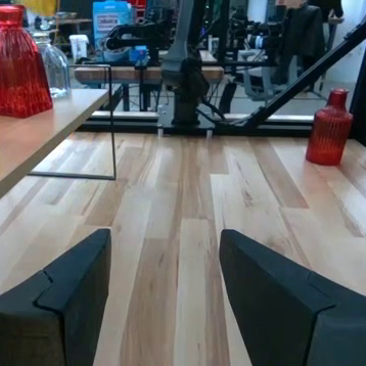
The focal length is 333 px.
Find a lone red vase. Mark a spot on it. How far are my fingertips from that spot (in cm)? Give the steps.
Where the fingertips would meet: at (171, 244), depth: about 11.0 cm
Lone red vase: at (328, 129), depth: about 56.4 cm
Ahead = object depth - fingertip depth = 56.4 - 11.0 = 45.4 cm
Right of the fingertips: about 31.3 cm
Down from the fingertips: about -11.7 cm
Total distance = sqrt(ahead^2 + right^2 + down^2) = sqrt(45.4^2 + 31.3^2 + (-11.7)^2) = 56.4 cm
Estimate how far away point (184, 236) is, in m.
0.41
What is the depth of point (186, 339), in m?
0.28
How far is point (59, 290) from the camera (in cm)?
6.6
